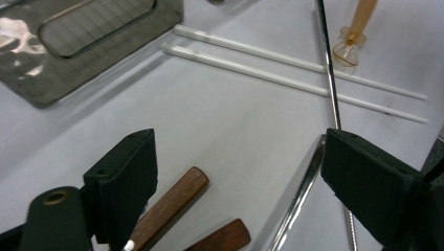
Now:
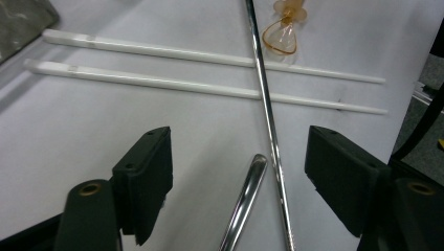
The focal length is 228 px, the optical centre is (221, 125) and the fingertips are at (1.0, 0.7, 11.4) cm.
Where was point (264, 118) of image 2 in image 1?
[331, 110]
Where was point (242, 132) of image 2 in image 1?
[312, 117]
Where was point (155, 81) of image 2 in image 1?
[251, 70]
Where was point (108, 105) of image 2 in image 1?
[216, 82]
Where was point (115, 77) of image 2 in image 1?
[223, 64]
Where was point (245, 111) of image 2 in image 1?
[315, 103]
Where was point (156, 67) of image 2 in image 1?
[251, 61]
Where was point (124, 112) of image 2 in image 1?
[227, 89]
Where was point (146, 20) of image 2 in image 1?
[243, 27]
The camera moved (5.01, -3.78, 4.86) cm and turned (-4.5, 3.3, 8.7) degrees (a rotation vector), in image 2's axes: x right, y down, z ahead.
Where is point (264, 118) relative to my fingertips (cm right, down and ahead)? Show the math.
In image 1: (331, 110)
Lens distortion: small
Without the rotation = (331, 110) rotated by (4.5, -3.3, -8.7) degrees = (312, 77)
Shift in x = 312 − 264 = 48 px
Pixels from centre = 312 − 221 = 91 px
Depth = (focal length × move right − pixels from centre × move ahead) ÷ shift = (228 × 5.01 − 91 × 4.86) ÷ 48 = (1142.28 − 442.26) ÷ 48 = 700.02 ÷ 48 = 14.6 cm
Right of the camera = (x − centre x) × depth ÷ focal length = (264 − 221) × 14.6 ÷ 228 = 2.8 cm
Down from the camera = (y − centre y) × depth ÷ focal length = (118 − 125) × 14.6 ÷ 228 = -0.4 cm
From the fingertips = (right, down, depth) − fingertips = (2.8, -0.4, 14.6) − (1.0, 0.7, 11.4) = (1.8, -1.1, 3.2) cm
Would closing now pinch that exact spot? no
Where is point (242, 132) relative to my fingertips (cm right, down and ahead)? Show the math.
In image 1: (312, 117)
Lens distortion: small
Without the rotation = (312, 117) rotated by (4.5, -3.3, -8.7) degrees = (294, 87)
Shift in x = 294 − 242 = 52 px
Pixels from centre = 294 − 221 = 73 px
Depth = (focal length × move right − pixels from centre × move ahead) ÷ shift = (228 × 5.01 − 73 × 4.86) ÷ 52 = (1142.28 − 354.78) ÷ 52 = 787.5 ÷ 52 = 15.1 cm
Right of the camera = (x − centre x) × depth ÷ focal length = (242 − 221) × 15.1 ÷ 228 = 1.4 cm
Down from the camera = (y − centre y) × depth ÷ focal length = (132 − 125) × 15.1 ÷ 228 = 0.5 cm
From the fingertips = (right, down, depth) − fingertips = (1.4, 0.5, 15.1) − (1.0, 0.7, 11.4) = (0.4, -0.2, 3.7) cm
Would closing now pinch that exact spot? no
